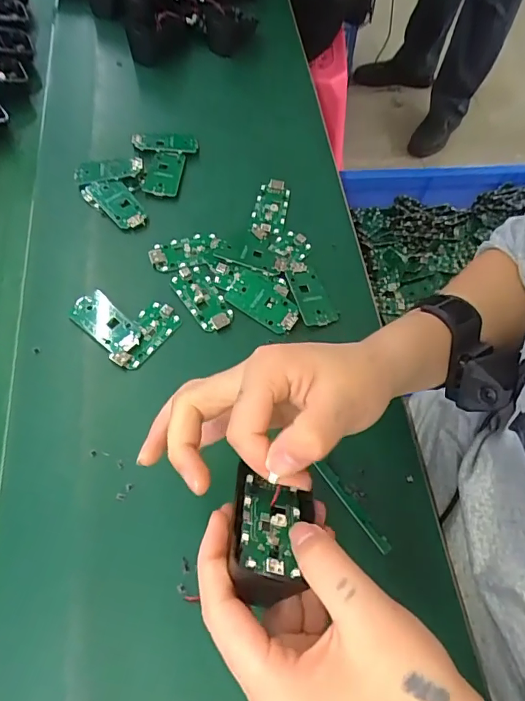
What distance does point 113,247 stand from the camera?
418 mm

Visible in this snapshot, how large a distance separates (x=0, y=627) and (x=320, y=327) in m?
0.308

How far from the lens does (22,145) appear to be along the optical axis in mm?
484

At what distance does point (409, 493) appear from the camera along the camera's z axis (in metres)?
0.339

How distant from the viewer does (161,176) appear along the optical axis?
456 millimetres

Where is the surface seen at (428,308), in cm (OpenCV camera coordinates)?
(11.5, -2.9, 32.2)

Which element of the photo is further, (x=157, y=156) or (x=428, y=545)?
(x=157, y=156)

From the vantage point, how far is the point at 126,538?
1.045ft

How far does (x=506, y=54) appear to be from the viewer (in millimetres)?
1484

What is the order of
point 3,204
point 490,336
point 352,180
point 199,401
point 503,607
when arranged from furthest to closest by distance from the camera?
point 352,180, point 3,204, point 490,336, point 503,607, point 199,401

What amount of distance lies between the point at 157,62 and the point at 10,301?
0.328m

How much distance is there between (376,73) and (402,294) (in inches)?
56.29

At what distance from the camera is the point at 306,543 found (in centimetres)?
21.2

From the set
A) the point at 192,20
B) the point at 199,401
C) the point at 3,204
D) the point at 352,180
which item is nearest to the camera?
the point at 199,401

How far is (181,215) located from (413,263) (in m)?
0.537

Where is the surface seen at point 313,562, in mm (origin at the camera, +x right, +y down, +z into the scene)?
(22, 91, 200)

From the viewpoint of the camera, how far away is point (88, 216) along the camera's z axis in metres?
0.432

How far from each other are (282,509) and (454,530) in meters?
0.183

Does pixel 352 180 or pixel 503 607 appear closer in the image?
pixel 503 607

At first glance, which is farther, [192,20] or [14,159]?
[192,20]

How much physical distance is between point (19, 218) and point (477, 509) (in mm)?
462

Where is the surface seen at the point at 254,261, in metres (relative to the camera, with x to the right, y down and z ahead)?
(-0.007, -0.077, 0.410)

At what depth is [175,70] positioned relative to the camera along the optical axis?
53.0 cm
